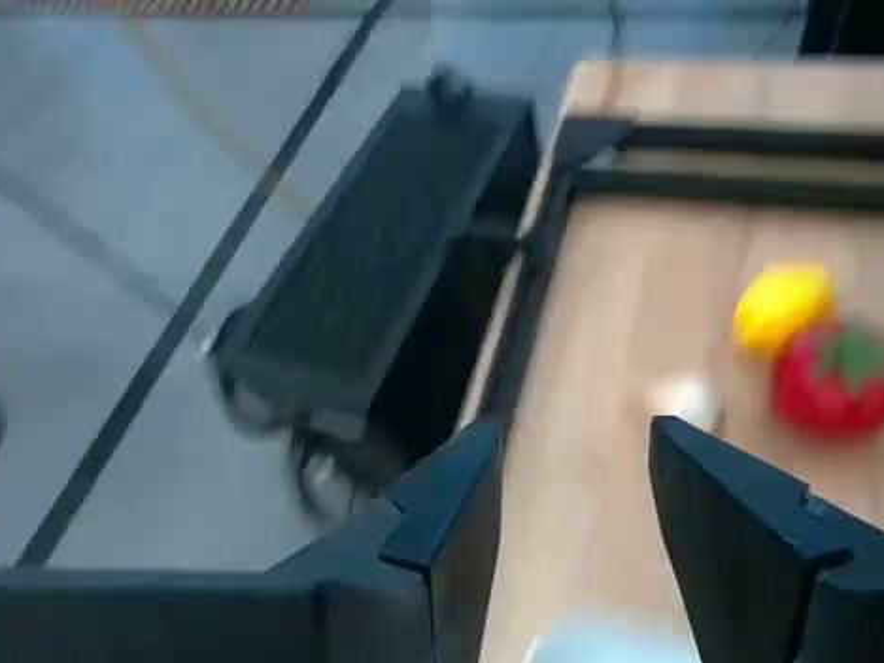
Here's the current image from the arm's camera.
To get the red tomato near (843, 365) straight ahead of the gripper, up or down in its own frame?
down
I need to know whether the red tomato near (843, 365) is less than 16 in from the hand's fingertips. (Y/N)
Y.
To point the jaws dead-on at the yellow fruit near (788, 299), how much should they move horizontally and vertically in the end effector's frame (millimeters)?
right by 130, then down by 33
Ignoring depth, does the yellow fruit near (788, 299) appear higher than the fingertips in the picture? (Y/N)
Y.
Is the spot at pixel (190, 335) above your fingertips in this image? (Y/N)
Y.
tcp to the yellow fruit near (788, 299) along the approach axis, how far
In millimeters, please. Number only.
220
